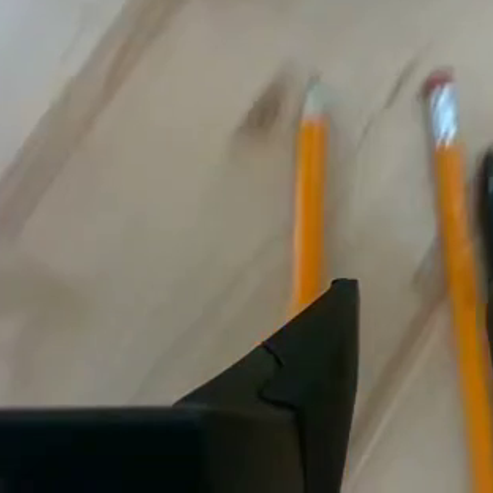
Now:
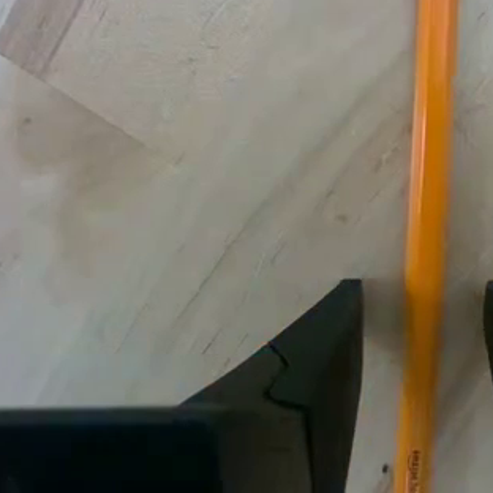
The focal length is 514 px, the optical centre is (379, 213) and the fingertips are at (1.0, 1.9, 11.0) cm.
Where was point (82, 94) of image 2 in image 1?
[45, 252]
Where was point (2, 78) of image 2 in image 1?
out of view
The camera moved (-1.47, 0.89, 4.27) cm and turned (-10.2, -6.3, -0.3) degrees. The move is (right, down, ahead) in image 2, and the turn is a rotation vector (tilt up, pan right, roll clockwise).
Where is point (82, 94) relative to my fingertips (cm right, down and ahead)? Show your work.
Match in image 1: (45, 252)
Lens distortion: small
Corrected for the turn = (45, 252) rotated by (10.2, 6.3, 0.3) degrees = (120, 159)
Shift in y = 159 - 94 = 65 px
Pixels from centre = 159 - 213 = -54 px
Depth = (focal length × move down - pixels from centre × move ahead) / shift = (514 × 0.89 - (-54) × 4.27) / 65 = (457.46 - (-230.58)) / 65 = 688.04 / 65 = 10.6 cm
Right of the camera = (x - centre x) × depth / focal length = (82 - 379) × 10.6 / 514 = -6.1 cm
Down from the camera = (y - centre y) × depth / focal length = (94 - 213) × 10.6 / 514 = -2.5 cm
Offset = (right, down, depth) - fingertips = (-6.1, -2.5, 10.6) - (1.0, 1.9, 11.0) = (-7.1, -4.4, -0.4) cm
Between the fingers? no
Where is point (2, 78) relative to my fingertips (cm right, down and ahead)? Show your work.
Match in image 1: out of view, so can't triangulate
Estimated depth ≈ 10.3 cm
Right of the camera ≈ -7.7 cm
Down from the camera ≈ -2.8 cm
Offset = (right, down, depth) - fingertips = (-7.7, -2.8, 10.3) - (1.0, 1.9, 11.0) = (-8.7, -4.7, -0.7) cm
Between the fingers? no
